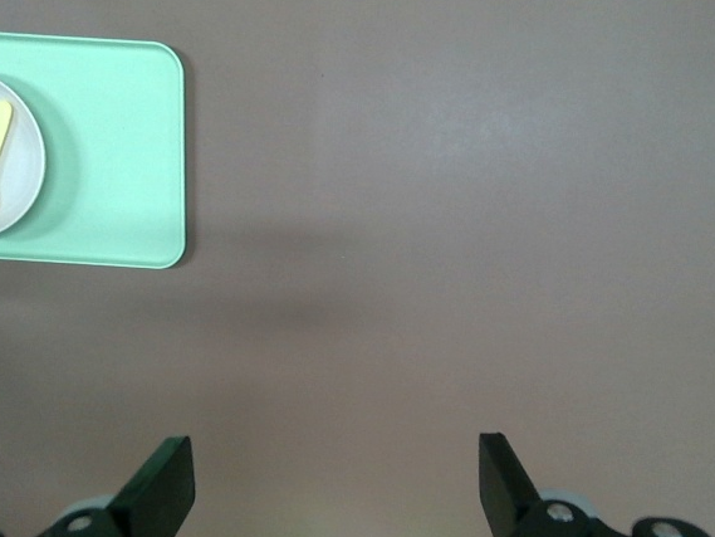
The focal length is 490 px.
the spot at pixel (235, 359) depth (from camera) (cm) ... 63.7
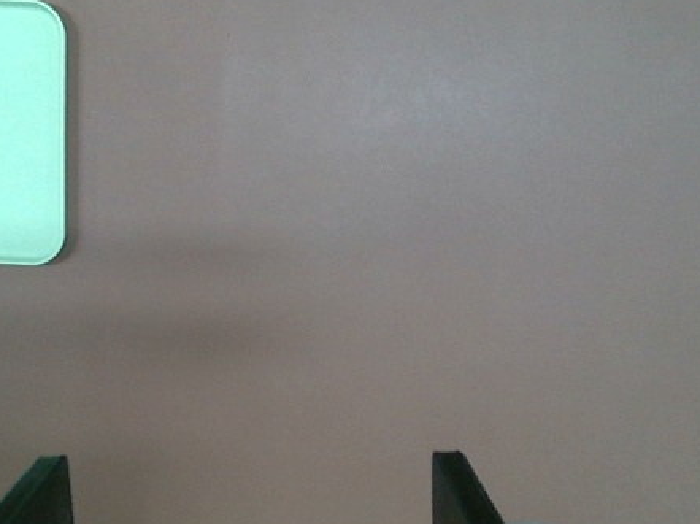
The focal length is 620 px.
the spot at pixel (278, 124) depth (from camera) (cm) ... 61.0
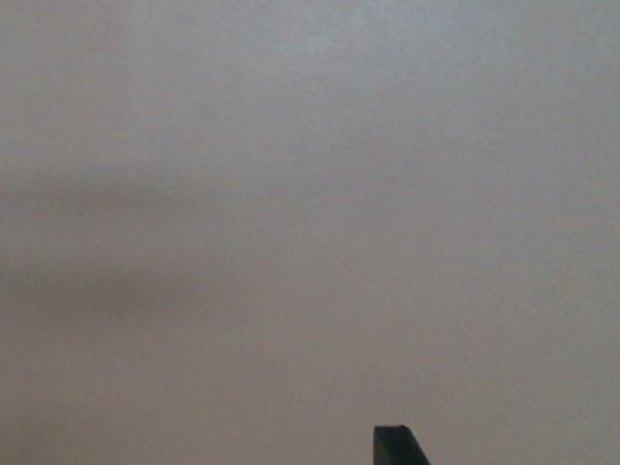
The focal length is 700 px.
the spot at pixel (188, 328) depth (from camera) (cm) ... 64.9
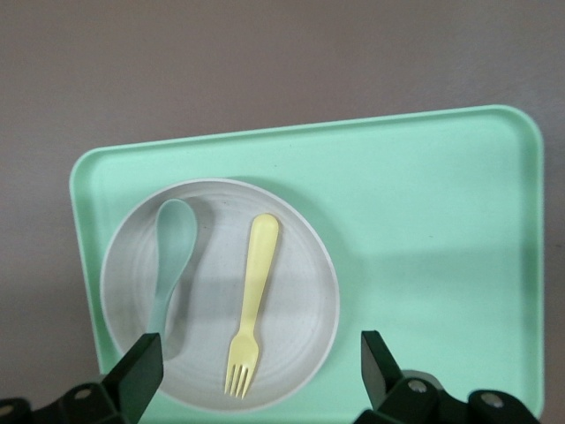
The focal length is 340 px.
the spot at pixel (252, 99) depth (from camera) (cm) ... 28.1
